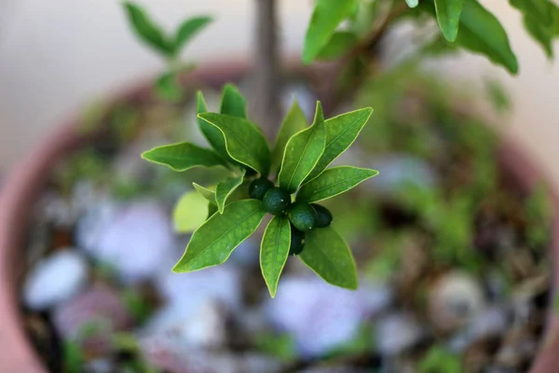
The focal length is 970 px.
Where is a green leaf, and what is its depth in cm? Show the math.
Pixel: (221, 236)
Edges: (173, 271), (261, 202)
Size in the image = √((261 − 173)² + (271 − 202)²) = 112 px
True size ≈ 5.0 cm
Depth = focal length × true size ÷ size in the image = 970 × 5.0 ÷ 112 = 43.3 cm
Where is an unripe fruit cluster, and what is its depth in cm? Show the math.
Pixel: (293, 211)
Edges: (251, 183), (325, 227)
Size in the image = √((325 − 251)² + (227 − 183)²) = 86 px
True size ≈ 3.9 cm
Depth = focal length × true size ÷ size in the image = 970 × 3.9 ÷ 86 = 44.0 cm
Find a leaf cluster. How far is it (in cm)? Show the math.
Pixel: (282, 173)
Edges: (143, 157), (374, 175)
Size in the image = √((374 − 143)² + (175 − 157)²) = 232 px
True size ≈ 10.6 cm
Depth = focal length × true size ÷ size in the image = 970 × 10.6 ÷ 232 = 44.3 cm
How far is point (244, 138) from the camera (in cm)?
45.5
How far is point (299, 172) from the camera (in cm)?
43.9
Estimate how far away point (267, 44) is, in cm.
64.4
